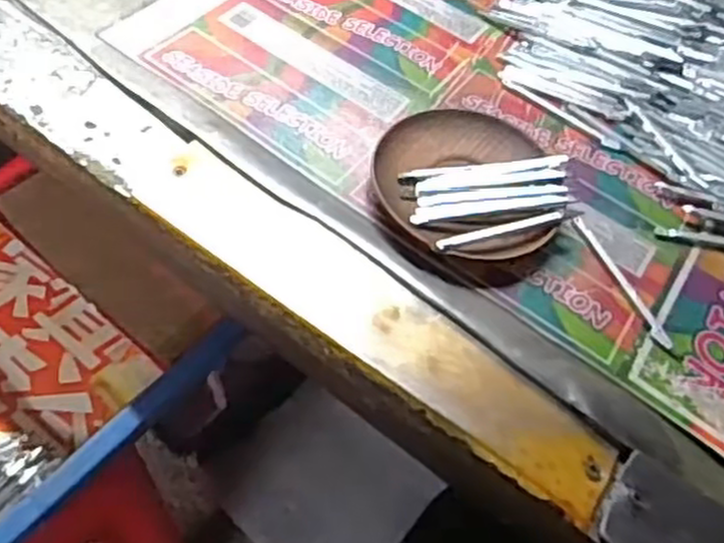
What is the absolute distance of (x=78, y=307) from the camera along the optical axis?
0.57m

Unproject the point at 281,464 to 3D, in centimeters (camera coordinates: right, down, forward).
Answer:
(-10.0, 21.4, 93.7)

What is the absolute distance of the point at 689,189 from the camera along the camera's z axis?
1.625ft

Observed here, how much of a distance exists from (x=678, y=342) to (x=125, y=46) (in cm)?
39.4

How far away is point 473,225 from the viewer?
451 mm

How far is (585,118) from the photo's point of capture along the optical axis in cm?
53.6

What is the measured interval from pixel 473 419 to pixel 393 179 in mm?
148

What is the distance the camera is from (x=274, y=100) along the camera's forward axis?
498 millimetres

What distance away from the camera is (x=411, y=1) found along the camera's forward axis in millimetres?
579

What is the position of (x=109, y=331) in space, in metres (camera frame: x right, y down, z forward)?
(-0.189, 0.040, 0.562)

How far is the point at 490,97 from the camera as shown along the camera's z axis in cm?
53.4

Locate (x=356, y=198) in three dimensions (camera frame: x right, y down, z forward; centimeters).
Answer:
(-0.5, -4.8, 45.8)

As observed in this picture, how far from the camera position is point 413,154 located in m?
0.48

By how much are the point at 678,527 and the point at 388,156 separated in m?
0.24

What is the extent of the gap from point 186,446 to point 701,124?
2.316ft

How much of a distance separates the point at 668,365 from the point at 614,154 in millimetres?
153

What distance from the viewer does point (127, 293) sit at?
58.3 cm
